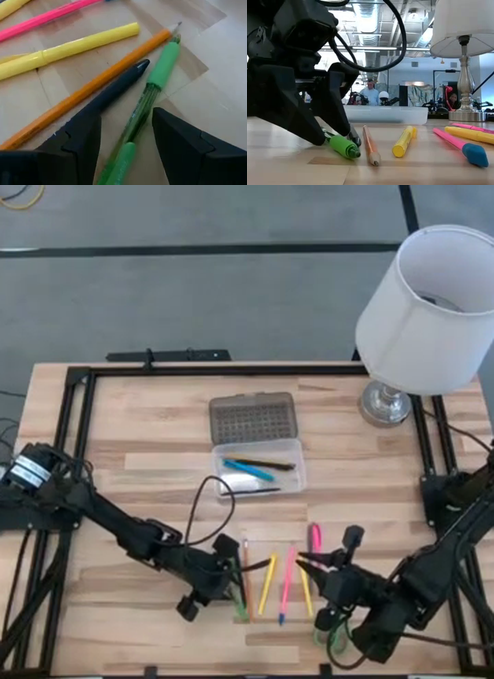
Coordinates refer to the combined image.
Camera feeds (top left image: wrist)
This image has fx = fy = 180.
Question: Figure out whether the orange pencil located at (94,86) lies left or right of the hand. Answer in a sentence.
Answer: The answer is left.

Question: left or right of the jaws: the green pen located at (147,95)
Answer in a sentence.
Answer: Pretty sure it's right.

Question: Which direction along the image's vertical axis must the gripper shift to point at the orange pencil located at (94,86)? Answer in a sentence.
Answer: Camera frame says up.

